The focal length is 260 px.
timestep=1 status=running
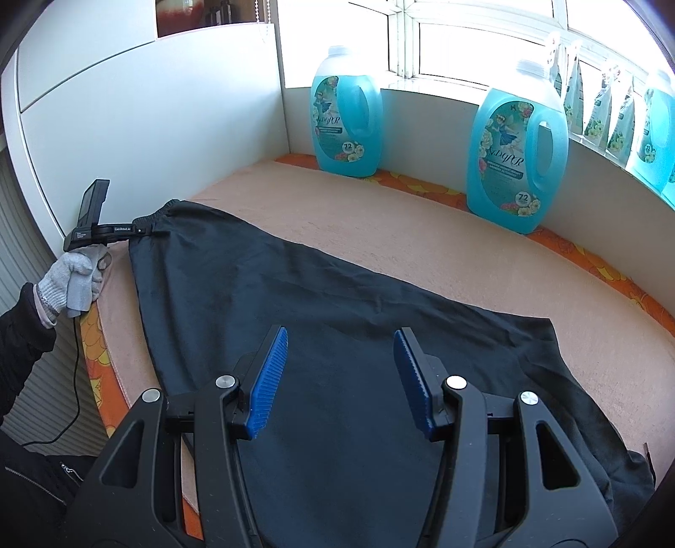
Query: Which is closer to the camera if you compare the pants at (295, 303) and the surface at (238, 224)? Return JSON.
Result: {"value": "pants at (295, 303)"}
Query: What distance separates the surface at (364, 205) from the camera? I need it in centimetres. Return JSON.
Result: {"value_cm": 42.4}
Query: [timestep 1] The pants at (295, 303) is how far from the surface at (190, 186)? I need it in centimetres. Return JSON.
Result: {"value_cm": 40.5}
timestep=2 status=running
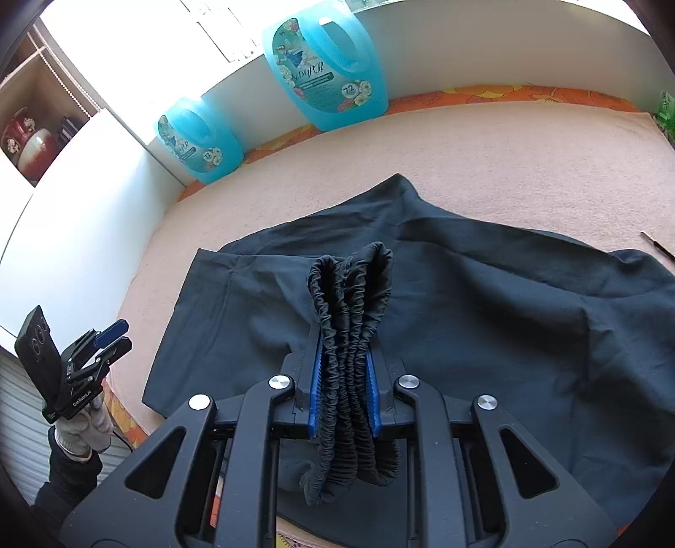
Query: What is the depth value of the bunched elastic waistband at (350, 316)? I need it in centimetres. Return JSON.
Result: {"value_cm": 10.9}
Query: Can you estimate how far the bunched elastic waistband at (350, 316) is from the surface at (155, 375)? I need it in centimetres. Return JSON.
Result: {"value_cm": 30.0}
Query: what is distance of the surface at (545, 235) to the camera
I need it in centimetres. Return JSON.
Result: {"value_cm": 14.1}
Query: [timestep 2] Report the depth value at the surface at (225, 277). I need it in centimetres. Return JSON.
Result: {"value_cm": 30.0}
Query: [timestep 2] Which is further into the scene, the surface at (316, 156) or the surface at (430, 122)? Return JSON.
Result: {"value": "surface at (316, 156)"}
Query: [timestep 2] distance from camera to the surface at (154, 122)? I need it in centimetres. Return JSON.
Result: {"value_cm": 40.0}
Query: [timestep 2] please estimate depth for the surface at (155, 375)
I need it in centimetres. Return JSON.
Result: {"value_cm": 24.8}
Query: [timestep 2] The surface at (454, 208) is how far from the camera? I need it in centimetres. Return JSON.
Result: {"value_cm": 22.3}
